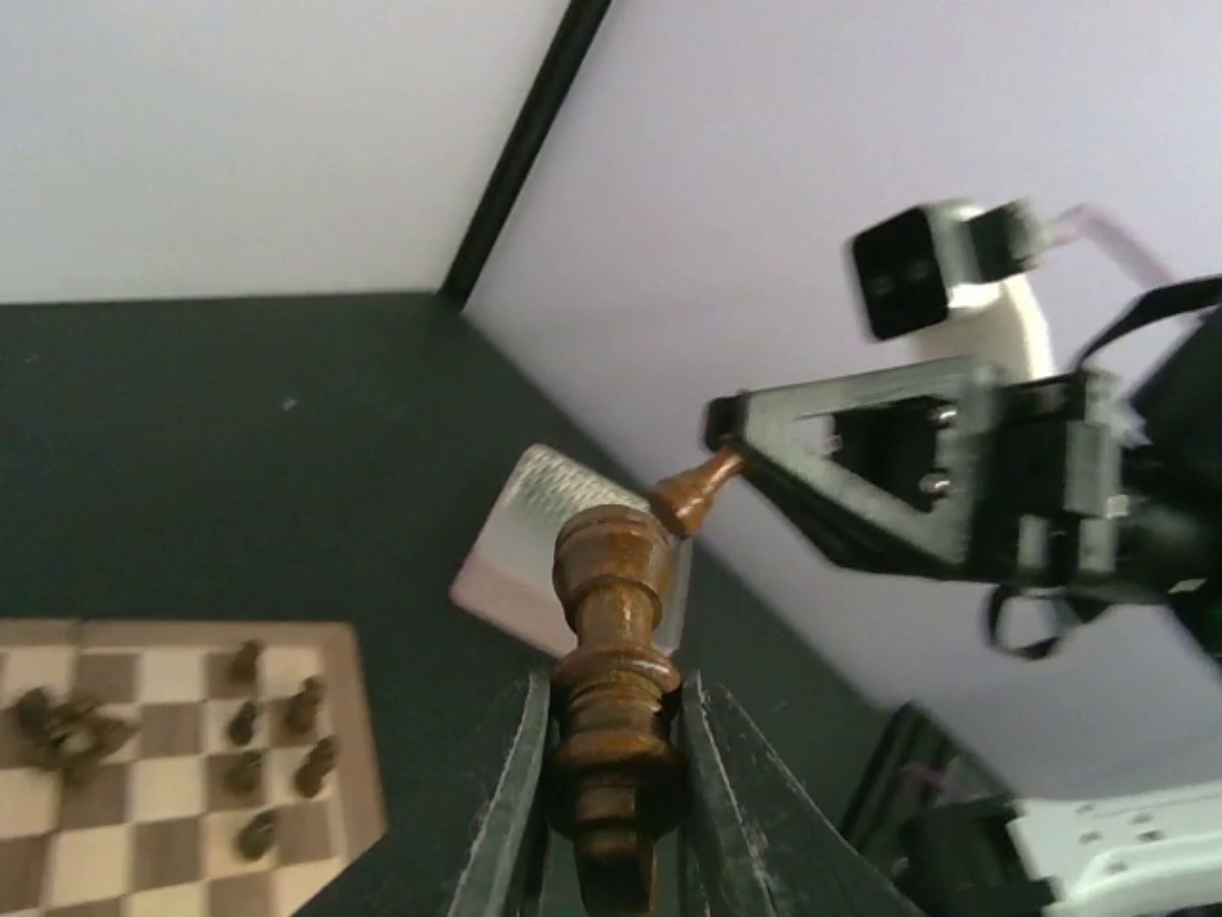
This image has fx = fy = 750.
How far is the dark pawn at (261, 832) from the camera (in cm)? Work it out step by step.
Real size ≈ 2.2 cm
Endpoints: (241, 854), (274, 820)
Apparent size = sqrt((274 - 241)^2 + (854 - 820)^2) = 47 px
Distance = focal length * real size / apparent size = 750 * 2.2 / 47 = 35.1 cm
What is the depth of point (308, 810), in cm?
37.9
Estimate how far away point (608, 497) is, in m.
0.70
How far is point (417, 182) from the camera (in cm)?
82.0
